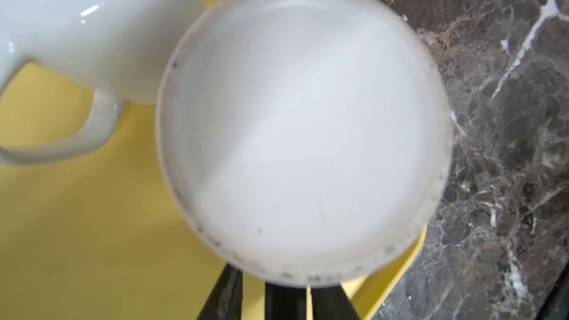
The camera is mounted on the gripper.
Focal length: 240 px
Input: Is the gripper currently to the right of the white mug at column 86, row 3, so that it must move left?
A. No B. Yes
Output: B
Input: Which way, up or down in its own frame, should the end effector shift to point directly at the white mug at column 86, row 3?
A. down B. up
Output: B
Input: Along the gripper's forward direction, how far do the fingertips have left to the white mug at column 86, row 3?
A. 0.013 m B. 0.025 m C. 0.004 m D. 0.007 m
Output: B
